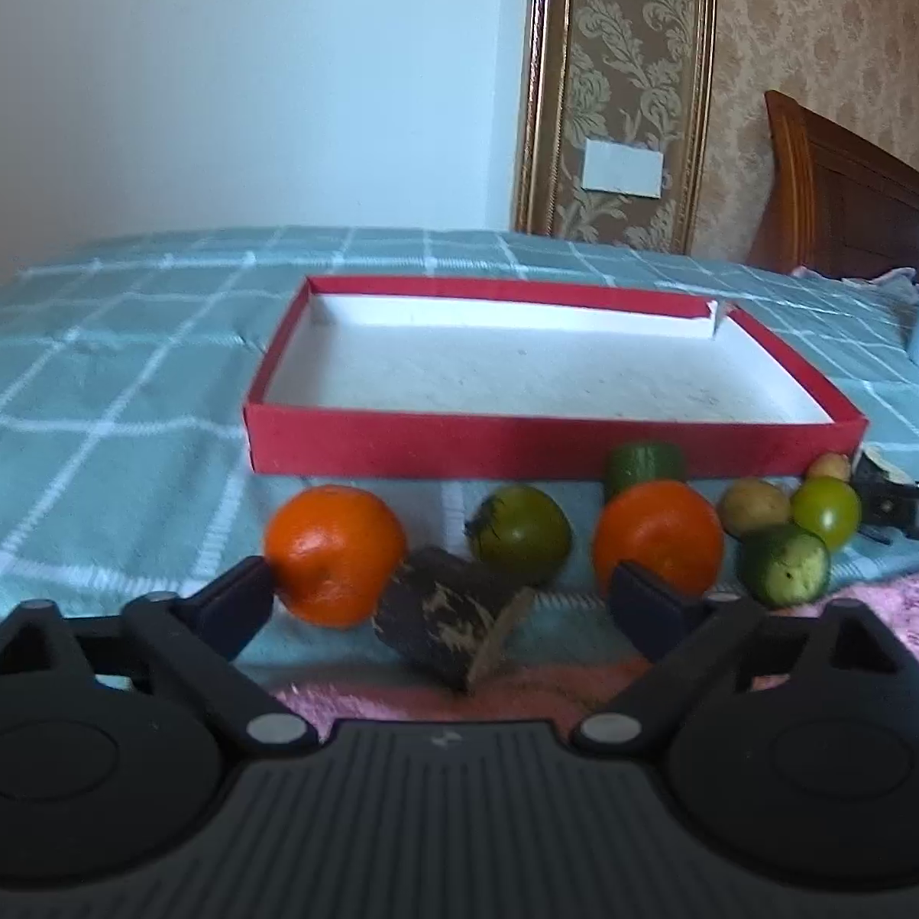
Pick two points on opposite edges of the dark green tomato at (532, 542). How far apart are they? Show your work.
True size ≈ 3.4 cm
Opposite edges: (479, 505), (565, 564)
Size in pixels = √((565 - 479)² + (564 - 505)²) = 104 px
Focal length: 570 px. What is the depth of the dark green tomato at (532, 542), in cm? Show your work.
Distance = focal length × true size / size in pixels = 570 × 3.4 / 104 = 18.6 cm
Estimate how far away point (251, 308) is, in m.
0.407
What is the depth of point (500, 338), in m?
0.372
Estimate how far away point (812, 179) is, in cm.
98.5
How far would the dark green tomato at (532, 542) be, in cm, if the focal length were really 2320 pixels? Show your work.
Distance = focal length × true size / size in pixels = 2320 × 3.4 / 104 = 75.8 cm
